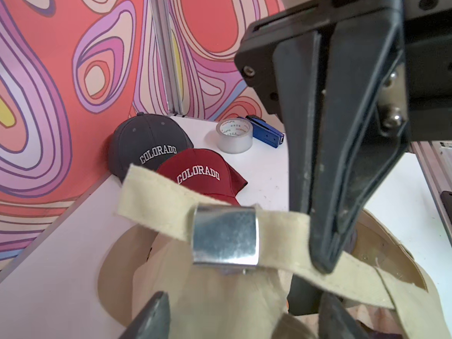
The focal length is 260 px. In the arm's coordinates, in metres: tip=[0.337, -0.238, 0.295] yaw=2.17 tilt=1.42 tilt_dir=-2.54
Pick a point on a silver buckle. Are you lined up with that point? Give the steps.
Silver buckle: at (225, 235)
Spot straight below the gripper: (241, 306)
Error right in the picture ≈ -0.004 m
Error up in the picture ≈ 0.008 m
Picture right, in the arm's axes = (cos(yaw), sin(yaw)) = (cos(2.17), sin(2.17)) = (-0.564, 0.826)
Picture up, in the arm's axes = (-sin(yaw), cos(yaw)) = (-0.826, -0.564)
Move = error right · picture right + error up · picture up = -0.004 · (-0.564, 0.826) + 0.008 · (-0.826, -0.564) = (-0.004, -0.008) m
Target = tip + move = (0.337, -0.238) + (-0.004, -0.008) = (0.333, -0.246) m
Length of the move = √((-0.004)² + (-0.008)²) = 0.009 m
Lined up (within 0.02 m)? 0.009 < 0.02, so yes
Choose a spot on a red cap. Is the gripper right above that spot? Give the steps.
Red cap: at (197, 168)
Spot straight below the gripper: (241, 306)
Error right in the picture ≈ -0.080 m
Error up in the picture ≈ 0.325 m
Picture right, in the arm's axes = (cos(yaw), sin(yaw)) = (cos(2.17), sin(2.17)) = (-0.564, 0.826)
Picture up, in the arm's axes = (-sin(yaw), cos(yaw)) = (-0.826, -0.564)
Move = error right · picture right + error up · picture up = -0.080 · (-0.564, 0.826) + 0.325 · (-0.826, -0.564) = (-0.223, -0.249) m
Target = tip + move = (0.337, -0.238) + (-0.223, -0.249) = (0.114, -0.487) m
Length of the move = √((-0.223)² + (-0.249)²) = 0.334 m
Lined up (within 0.02 m)? 0.334 ≥ 0.02, so no
